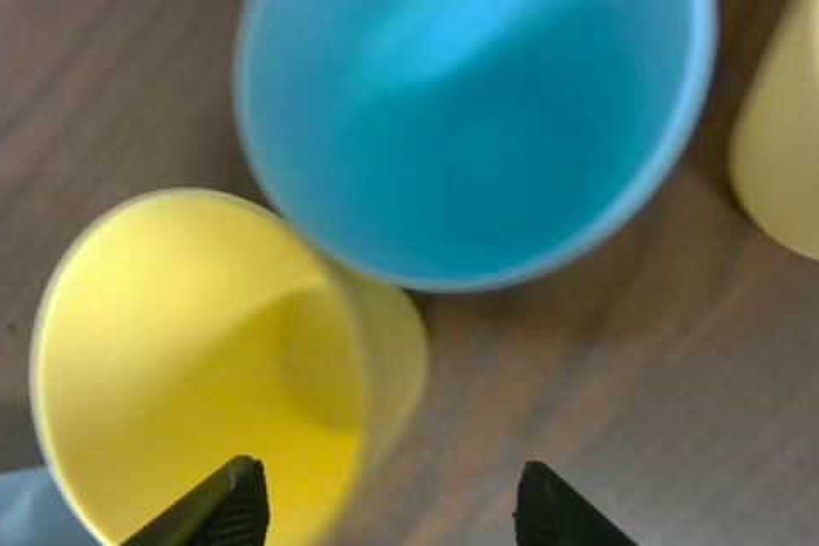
the blue cup left-right relation to gripper: right
the blue cup approach-axis distance ahead of gripper (meters): 0.106
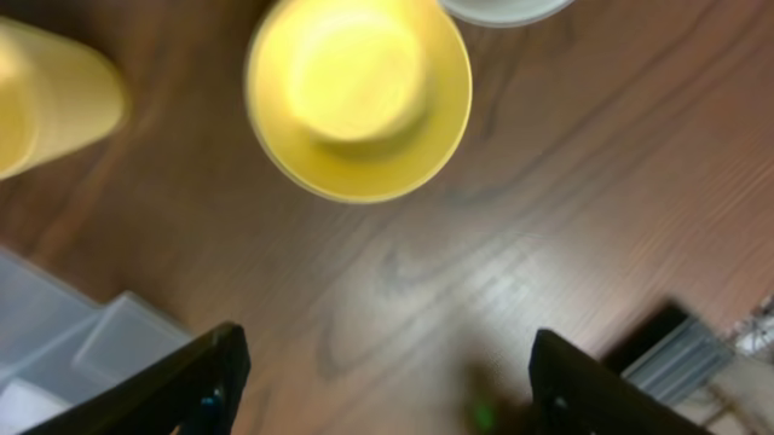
the yellow cup @ (358, 86) left-right relation to gripper: left
the yellow cup @ (358, 86) approach-axis distance ahead of gripper (meters): 0.188
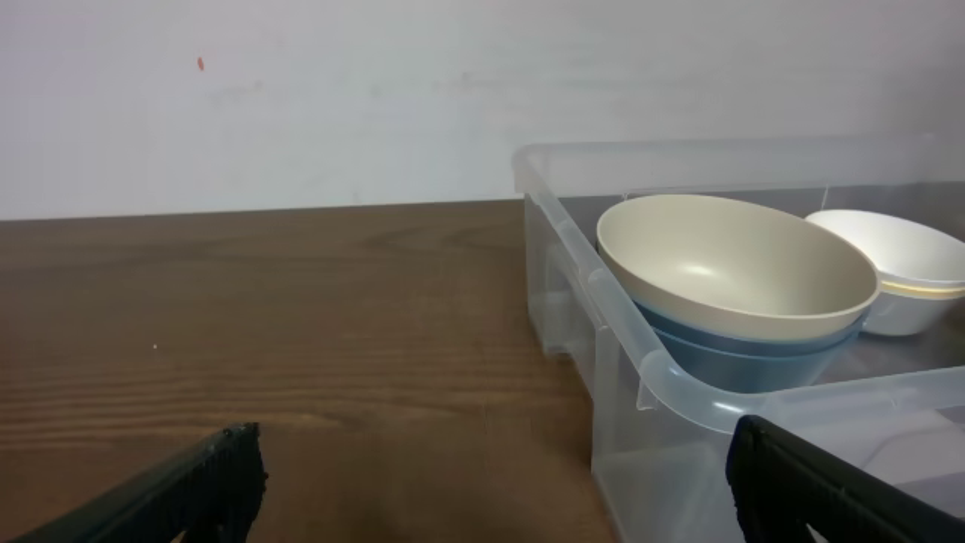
the blue bowl @ (745, 374) left-right relation to gripper: right
the blue bowl @ (745, 374) approach-axis distance ahead of gripper (meters): 0.145
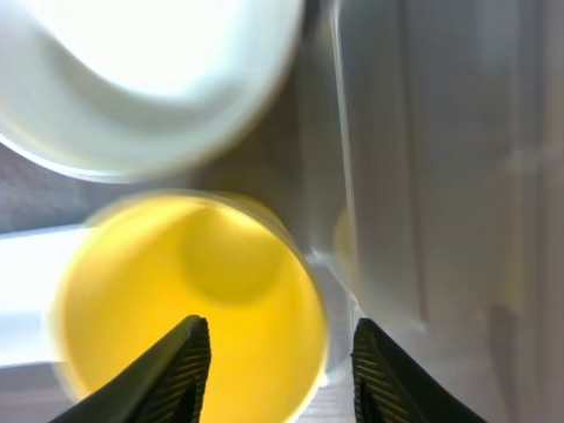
the yellow cup left-right relation to gripper: left
the yellow cup approach-axis distance ahead of gripper (meters): 0.087
